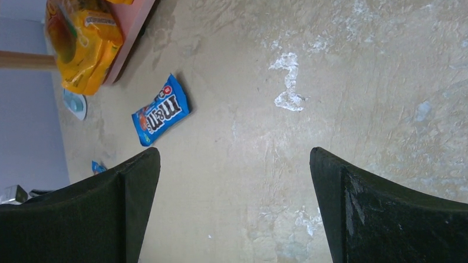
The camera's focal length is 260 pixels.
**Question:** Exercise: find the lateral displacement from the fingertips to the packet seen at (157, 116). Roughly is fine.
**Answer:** left 12 centimeters

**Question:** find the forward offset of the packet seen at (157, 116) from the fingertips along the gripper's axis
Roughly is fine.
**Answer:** 17 centimeters

